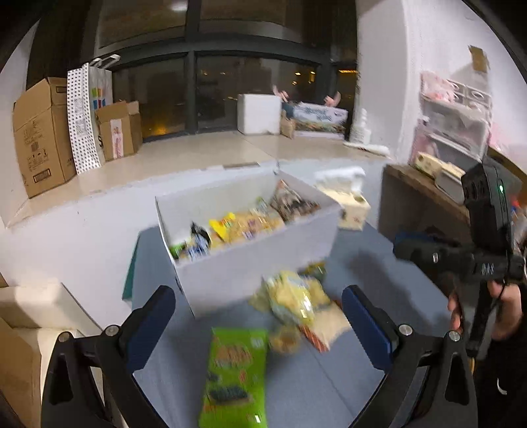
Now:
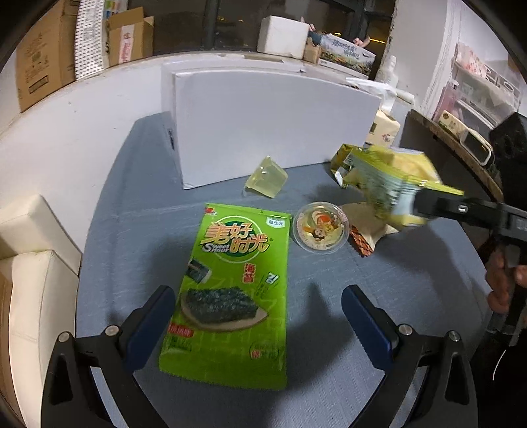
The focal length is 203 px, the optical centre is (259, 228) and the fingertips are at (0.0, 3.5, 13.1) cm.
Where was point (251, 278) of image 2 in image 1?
[244, 378]
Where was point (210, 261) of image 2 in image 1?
[219, 372]
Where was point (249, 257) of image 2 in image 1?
[242, 367]
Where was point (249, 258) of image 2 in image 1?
[242, 367]
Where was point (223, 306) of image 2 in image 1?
[230, 395]
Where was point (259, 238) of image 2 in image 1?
[247, 354]
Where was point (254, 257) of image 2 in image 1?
[245, 367]
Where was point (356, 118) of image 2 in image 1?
[319, 236]
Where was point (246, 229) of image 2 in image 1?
[239, 349]
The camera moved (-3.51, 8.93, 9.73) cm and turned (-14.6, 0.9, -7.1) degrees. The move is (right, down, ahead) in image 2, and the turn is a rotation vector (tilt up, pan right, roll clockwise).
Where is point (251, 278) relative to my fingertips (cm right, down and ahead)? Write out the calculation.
Match in image 1: (244, 378)
Lens distortion: too large to triangulate
Depth ≈ 13.5 cm
Right of the camera = (x - centre x) * depth / focal length = (251 - 259) * 13.5 / 203 = -0.5 cm
Down from the camera = (y - centre y) * depth / focal length = (278 - 228) * 13.5 / 203 = 3.3 cm
From the fingertips = (right, down, depth) - fingertips = (-0.5, 3.3, 13.5) - (0.0, 3.5, 13.1) = (-0.5, -0.2, 0.4) cm
If I closed now, would that point be between the fingertips? yes
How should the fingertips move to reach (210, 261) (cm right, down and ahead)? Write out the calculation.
Match in image 1: (219, 372)
Lens distortion: too large to triangulate
Depth ≈ 13.7 cm
Right of the camera ≈ -3.5 cm
Down from the camera ≈ 2.3 cm
From the fingertips = (right, down, depth) - fingertips = (-3.5, 2.3, 13.7) - (0.0, 3.5, 13.1) = (-3.5, -1.2, 0.6) cm
If I closed now, would that point be between the fingertips? maybe
